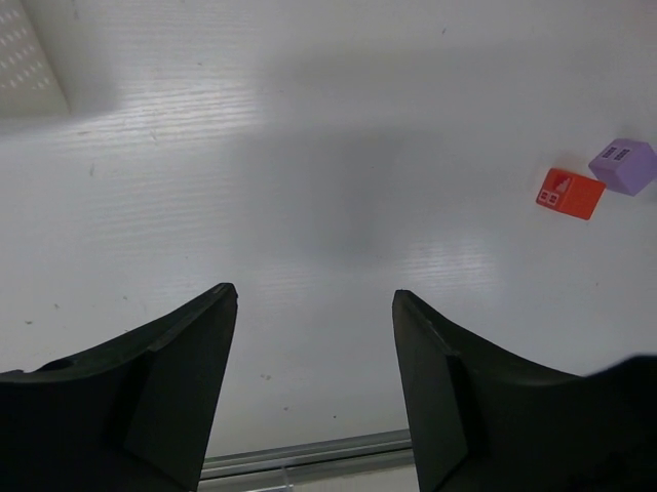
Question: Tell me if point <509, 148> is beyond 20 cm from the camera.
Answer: Yes

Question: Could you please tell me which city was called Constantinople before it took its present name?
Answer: Istanbul was formerly called Constantinople.

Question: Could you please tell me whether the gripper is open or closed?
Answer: The gripper is open, with a clear gap between its fingers.

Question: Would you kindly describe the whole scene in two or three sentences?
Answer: A pale surface with small marks and soft reflections fills most of the view, with a red block and a purple block close together on the right. Part of a whitish object with rows of small light marks is visible in the top left corner. Two dark gripper fingers reach in from the bottom, and a metallic-looking edge runs between them.

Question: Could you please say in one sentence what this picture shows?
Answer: The picture shows a red block and a purple block on a pale, scuffed surface, seen from above between two dark gripper fingers.

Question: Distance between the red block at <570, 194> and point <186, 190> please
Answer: Approx. 28.2 cm

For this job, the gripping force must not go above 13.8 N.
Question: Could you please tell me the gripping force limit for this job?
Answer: The gripping force limit is 13.8 N.

